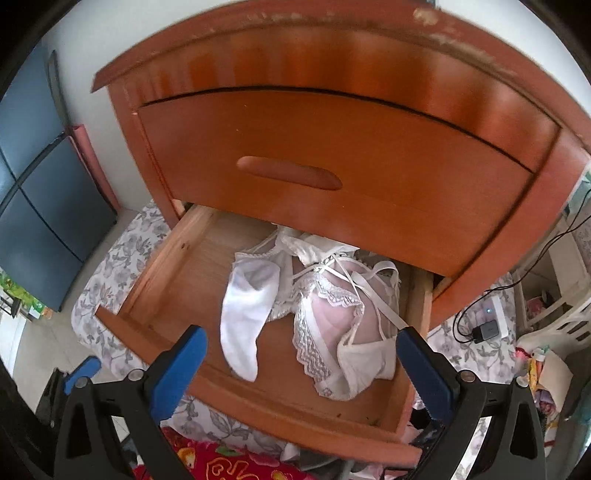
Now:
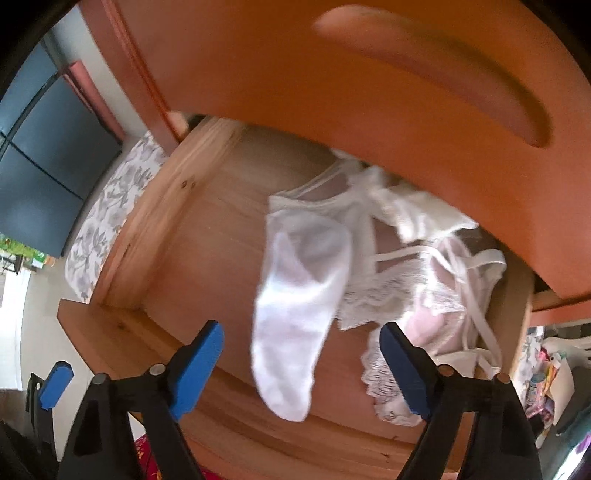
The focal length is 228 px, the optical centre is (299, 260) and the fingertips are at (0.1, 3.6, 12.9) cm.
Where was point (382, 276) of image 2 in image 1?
[294, 285]
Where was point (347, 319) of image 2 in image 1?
[276, 312]
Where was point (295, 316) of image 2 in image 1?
[245, 310]
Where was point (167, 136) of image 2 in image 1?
[171, 214]
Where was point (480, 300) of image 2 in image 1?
[392, 303]
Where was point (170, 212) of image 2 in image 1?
[173, 263]
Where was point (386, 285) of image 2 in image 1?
[294, 288]
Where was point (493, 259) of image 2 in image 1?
[383, 266]
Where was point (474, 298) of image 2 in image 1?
[381, 299]
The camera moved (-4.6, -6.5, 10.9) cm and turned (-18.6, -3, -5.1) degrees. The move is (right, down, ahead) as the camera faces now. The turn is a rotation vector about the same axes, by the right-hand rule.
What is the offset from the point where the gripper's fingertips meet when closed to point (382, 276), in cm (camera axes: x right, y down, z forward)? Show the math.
Match in image 1: (294, 285)
Lens distortion: small
With the camera's turn undone = (294, 285) rotated by (18.6, 3, 5.1) degrees = (307, 210)
Disparity in x = 307 - 382 = -75 px
Pixels from centre = 307 - 299 = 8 px
Depth = (focal length · move right - pixels from centre · move ahead) / disparity = (228 · (-4.6) - 8 · 10.9) / (-75) = (-1048.8 - 87.2) / (-75) = -1136 / (-75) = 15.1 cm
Right of the camera ≈ 5.8 cm
Down from the camera ≈ 1.1 cm
Offset = (right, down, depth) - fingertips = (5.8, 1.1, 15.1) - (0.1, 3.6, 12.9) = (5.7, -2.5, 2.2) cm
Between the fingers? no
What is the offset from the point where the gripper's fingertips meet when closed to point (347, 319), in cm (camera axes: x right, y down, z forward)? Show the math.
Match in image 1: (276, 312)
Lens distortion: small
With the camera's turn undone = (276, 312) rotated by (18.6, 3, 5.1) degrees = (287, 235)
Disparity in y = 235 - 319 = -84 px
Pixels from centre = 235 - 260 = -25 px
Depth = (focal length · move down - pixels from centre · move ahead) / disparity = (228 · (-6.5) - (-25) · 10.9) / (-84) = (-1482 - (-272.5)) / (-84) = -1209.5 / (-84) = 14.4 cm
Right of the camera ≈ 3.2 cm
Down from the camera ≈ 3.9 cm
Offset = (right, down, depth) - fingertips = (3.2, 3.9, 14.4) - (0.1, 3.6, 12.9) = (3.1, 0.3, 1.5) cm
Between the fingers? maybe
